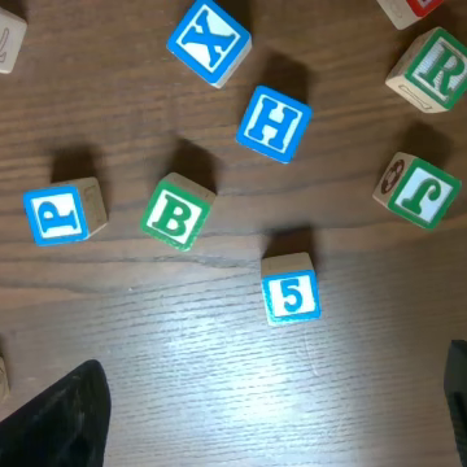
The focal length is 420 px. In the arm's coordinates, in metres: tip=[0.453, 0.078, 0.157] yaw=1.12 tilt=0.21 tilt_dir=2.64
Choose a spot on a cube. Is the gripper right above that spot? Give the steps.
Cube: pixel (64, 206)
Spot straight below the gripper: (261, 230)
Offset right in the image: about -0.104 m
Offset up in the image: about 0.019 m
Image right, in the arm's axes = (cos(yaw), sin(yaw)) = (cos(1.12), sin(1.12)) = (0.436, 0.900)
Image up, in the arm's axes = (-sin(yaw), cos(yaw)) = (-0.900, 0.436)
Move = offset right * image right + offset up * image up = -0.104 * (0.436, 0.900) + 0.019 * (-0.900, 0.436) = (-0.062, -0.085) m
Target = tip + move = (0.453, 0.078) + (-0.062, -0.085) = (0.391, -0.007) m
Length of the move = sqrt((-0.062)^2 + (-0.085)^2) = 0.105 m
Lined up (within 0.02 m)? 0.105 >= 0.02, so no
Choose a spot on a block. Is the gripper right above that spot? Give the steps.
Block: pixel (436, 71)
Spot straight below the gripper: (261, 230)
Offset right in the image: about 0.085 m
Offset up in the image: about 0.087 m
Image right, in the arm's axes = (cos(yaw), sin(yaw)) = (cos(1.12), sin(1.12)) = (0.436, 0.900)
Image up, in the arm's axes = (-sin(yaw), cos(yaw)) = (-0.900, 0.436)
Move = offset right * image right + offset up * image up = 0.085 * (0.436, 0.900) + 0.087 * (-0.900, 0.436) = (-0.041, 0.114) m
Target = tip + move = (0.453, 0.078) + (-0.041, 0.114) = (0.412, 0.192) m
Length of the move = sqrt((-0.041)^2 + 0.114^2) = 0.121 m
Lined up (within 0.02 m)? 0.121 >= 0.02, so no
